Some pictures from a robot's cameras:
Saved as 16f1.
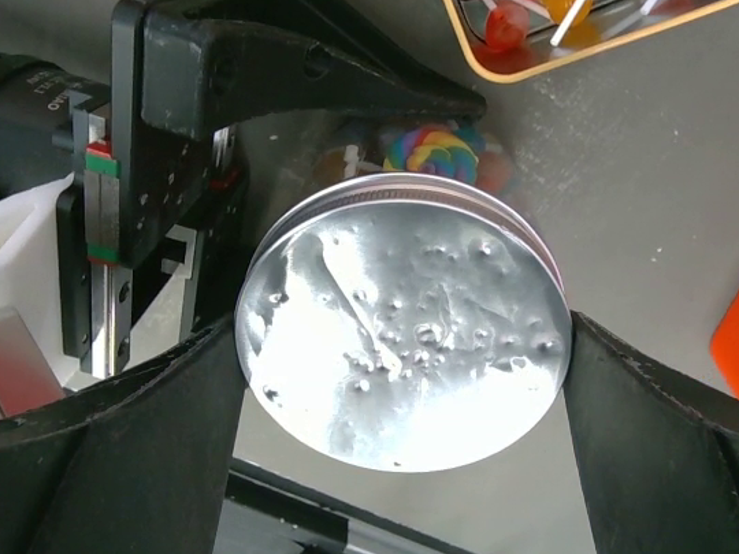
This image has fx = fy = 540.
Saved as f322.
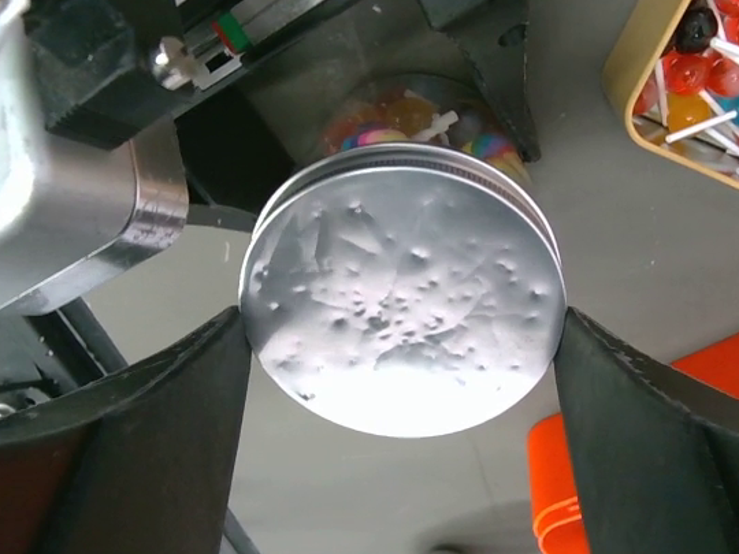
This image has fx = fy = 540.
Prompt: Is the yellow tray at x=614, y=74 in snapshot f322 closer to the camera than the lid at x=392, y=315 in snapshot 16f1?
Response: No.

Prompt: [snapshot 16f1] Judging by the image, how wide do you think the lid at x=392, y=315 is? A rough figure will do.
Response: Approx. 8 centimetres.

